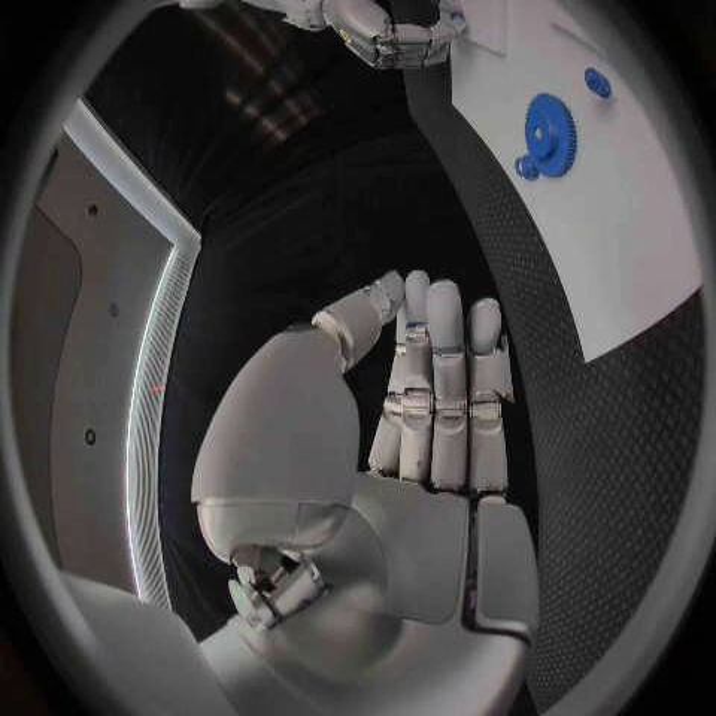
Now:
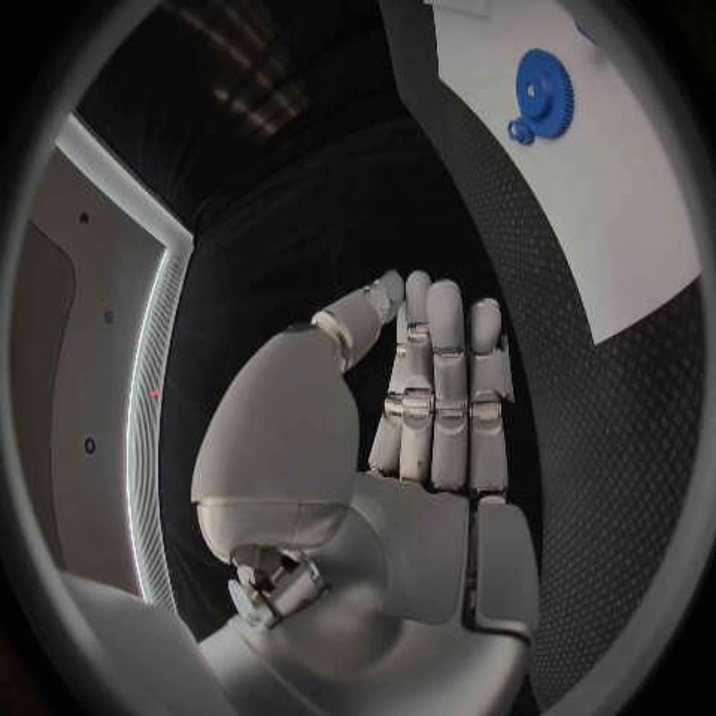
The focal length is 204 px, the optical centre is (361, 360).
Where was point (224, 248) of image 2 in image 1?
[232, 249]
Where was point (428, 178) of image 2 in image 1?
[435, 192]
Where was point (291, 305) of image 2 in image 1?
[298, 309]
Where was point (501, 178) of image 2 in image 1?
[506, 203]
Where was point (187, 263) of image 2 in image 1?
[194, 262]
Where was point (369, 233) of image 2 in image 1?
[376, 243]
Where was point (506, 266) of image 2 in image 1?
[507, 284]
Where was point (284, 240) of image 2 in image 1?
[292, 245]
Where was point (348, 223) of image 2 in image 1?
[356, 232]
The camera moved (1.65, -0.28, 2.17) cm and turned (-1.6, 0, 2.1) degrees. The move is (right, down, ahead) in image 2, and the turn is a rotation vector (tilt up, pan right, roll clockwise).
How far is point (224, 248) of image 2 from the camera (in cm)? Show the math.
Same point in image 1: (232, 249)
Lens distortion: too large to triangulate
Depth by eye ≈ 106.6 cm
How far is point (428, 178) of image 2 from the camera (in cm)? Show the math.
Same point in image 1: (435, 192)
Lens distortion: too large to triangulate
Depth by eye ≈ 74.8 cm
